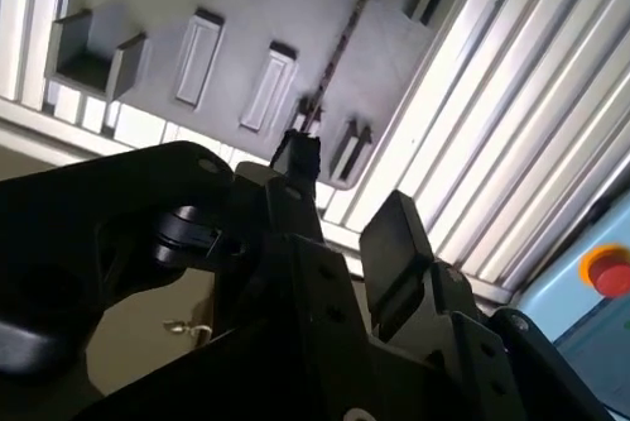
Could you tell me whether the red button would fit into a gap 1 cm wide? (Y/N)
N
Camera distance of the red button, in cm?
Estimated at 33.8 cm.
